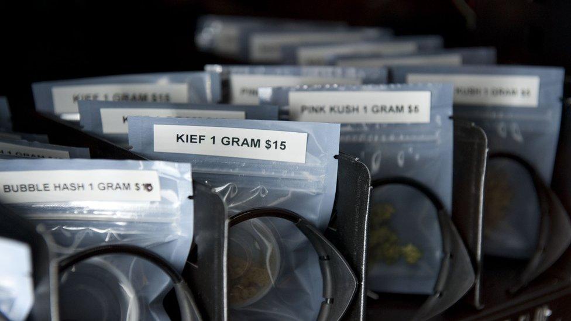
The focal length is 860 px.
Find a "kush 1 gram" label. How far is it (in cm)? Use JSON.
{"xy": [360, 106], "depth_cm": 37.2}
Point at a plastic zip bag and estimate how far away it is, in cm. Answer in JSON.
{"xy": [389, 154], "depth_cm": 38.1}
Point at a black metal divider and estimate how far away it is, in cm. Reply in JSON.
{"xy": [470, 195], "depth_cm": 37.8}
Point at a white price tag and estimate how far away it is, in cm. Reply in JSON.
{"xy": [231, 142], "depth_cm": 33.3}
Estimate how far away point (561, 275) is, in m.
0.408
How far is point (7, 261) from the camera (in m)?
0.280
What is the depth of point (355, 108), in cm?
37.3
